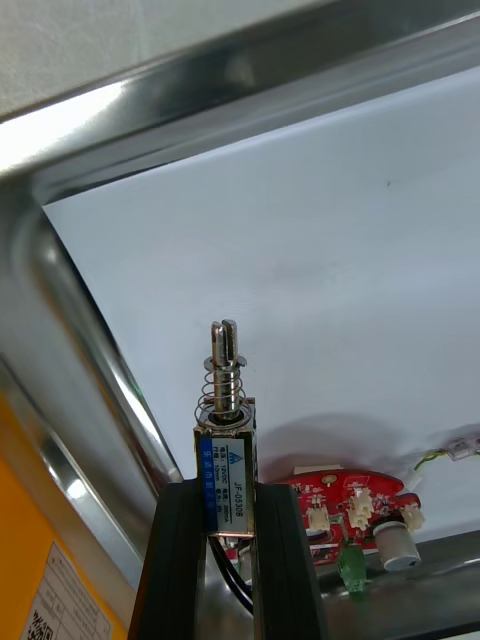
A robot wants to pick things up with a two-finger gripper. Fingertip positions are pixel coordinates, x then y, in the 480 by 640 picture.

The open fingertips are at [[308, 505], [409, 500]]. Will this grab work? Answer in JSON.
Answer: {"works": true}

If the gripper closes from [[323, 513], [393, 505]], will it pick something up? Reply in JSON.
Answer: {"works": true}

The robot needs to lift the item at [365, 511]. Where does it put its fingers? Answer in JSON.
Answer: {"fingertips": [[325, 508], [391, 503]]}

